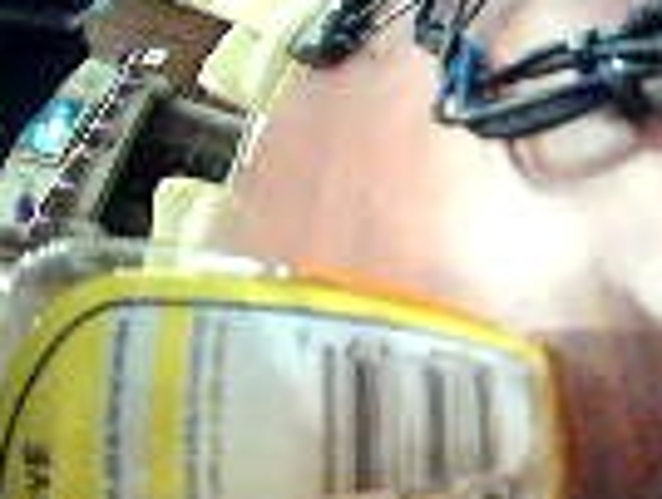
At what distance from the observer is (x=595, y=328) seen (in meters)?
0.070

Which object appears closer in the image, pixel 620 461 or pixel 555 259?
pixel 620 461

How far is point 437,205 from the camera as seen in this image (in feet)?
0.466

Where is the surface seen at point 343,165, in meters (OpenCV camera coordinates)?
(0.007, -0.054, 0.240)

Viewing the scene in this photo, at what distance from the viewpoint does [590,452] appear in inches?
2.41

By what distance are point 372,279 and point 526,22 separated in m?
0.126

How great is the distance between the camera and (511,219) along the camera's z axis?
0.105 m

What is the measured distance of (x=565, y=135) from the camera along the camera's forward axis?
9.2cm

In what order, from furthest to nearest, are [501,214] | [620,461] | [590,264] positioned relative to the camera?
[501,214] > [590,264] > [620,461]

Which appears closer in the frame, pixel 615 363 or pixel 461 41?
pixel 615 363

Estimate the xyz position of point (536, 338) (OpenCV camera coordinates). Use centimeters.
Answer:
(5.3, 2.2, 8.6)

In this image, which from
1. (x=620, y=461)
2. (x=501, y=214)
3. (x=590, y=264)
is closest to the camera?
(x=620, y=461)

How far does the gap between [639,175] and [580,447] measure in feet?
0.215

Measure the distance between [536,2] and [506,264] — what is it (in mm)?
106

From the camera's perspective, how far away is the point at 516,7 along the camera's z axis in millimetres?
128

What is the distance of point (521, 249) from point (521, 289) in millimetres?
12

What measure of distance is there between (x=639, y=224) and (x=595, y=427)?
47 millimetres

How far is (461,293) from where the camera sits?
116 millimetres

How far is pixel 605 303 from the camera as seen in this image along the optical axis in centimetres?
6.9

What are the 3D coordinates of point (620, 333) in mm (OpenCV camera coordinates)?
(62, 16, 64)

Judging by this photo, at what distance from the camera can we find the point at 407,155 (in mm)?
173

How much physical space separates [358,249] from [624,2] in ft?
0.501

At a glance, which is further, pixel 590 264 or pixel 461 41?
pixel 461 41
